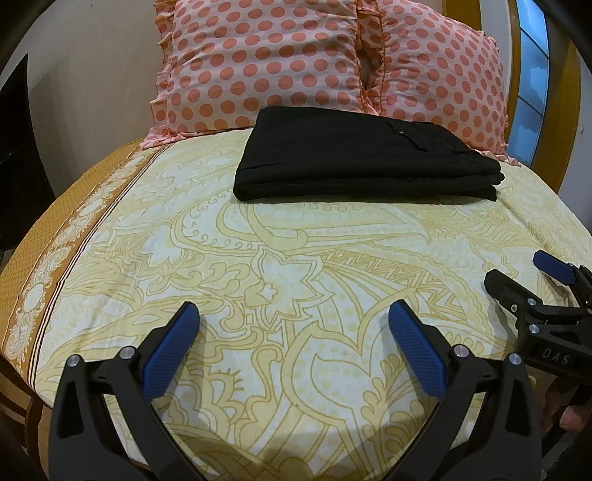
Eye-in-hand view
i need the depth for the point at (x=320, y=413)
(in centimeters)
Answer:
9.0 centimeters.
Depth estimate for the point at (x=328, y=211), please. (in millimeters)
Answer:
212 millimeters.
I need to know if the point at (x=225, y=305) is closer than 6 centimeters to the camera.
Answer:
No.
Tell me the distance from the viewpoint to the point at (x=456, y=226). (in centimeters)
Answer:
19.8 centimeters.
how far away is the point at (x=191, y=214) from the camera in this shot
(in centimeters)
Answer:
20.4 centimeters.
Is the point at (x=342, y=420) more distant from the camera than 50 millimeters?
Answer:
Yes.
